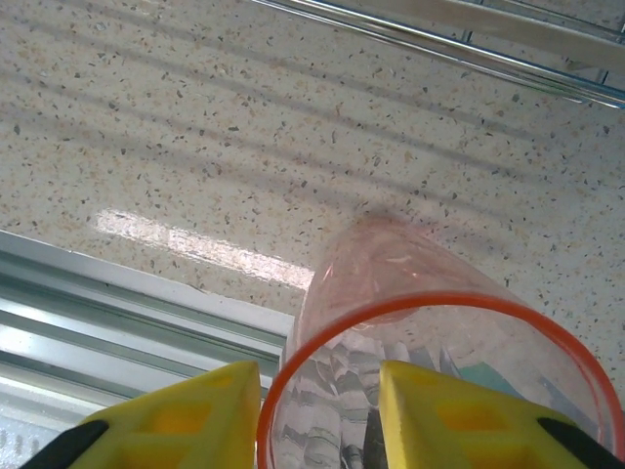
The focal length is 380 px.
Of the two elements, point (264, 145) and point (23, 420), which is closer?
point (264, 145)

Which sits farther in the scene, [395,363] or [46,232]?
[46,232]

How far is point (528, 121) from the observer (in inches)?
7.77

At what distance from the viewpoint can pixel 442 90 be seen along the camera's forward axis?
0.196 m

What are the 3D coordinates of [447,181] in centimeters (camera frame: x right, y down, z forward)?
(7.3, -3.1, 20.7)

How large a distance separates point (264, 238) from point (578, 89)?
0.183 metres

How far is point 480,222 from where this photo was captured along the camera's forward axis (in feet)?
0.694

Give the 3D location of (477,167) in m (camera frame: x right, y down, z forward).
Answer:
(0.088, -0.038, 0.205)

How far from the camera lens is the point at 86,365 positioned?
0.249m

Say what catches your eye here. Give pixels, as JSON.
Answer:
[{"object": "pink cup", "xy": [410, 283]}]

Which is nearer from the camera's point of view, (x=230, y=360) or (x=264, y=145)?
(x=264, y=145)

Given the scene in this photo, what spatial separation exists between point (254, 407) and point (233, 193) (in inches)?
5.84

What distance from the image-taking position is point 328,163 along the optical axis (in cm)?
20.9

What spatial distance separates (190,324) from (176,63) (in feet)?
0.495

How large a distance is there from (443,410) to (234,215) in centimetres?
17.0

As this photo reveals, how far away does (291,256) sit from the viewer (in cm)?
22.3

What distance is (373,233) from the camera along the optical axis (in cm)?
21.4

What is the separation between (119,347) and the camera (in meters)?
0.243
